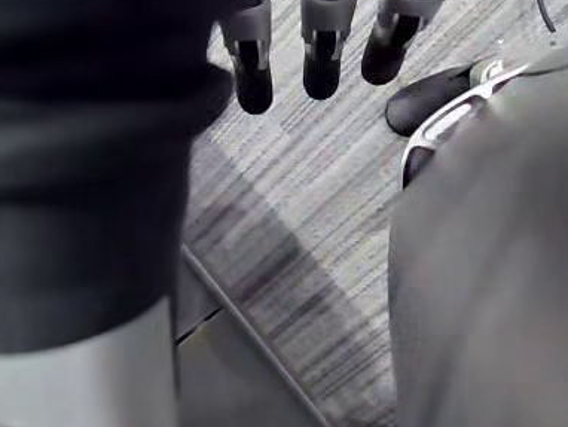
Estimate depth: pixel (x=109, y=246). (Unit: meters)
0.054
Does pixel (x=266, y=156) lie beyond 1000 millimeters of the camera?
No
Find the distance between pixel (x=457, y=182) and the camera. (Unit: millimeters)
108
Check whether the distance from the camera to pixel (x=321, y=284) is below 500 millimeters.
No
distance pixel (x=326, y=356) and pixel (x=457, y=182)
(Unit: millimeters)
653
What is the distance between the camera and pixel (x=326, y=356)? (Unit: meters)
0.719
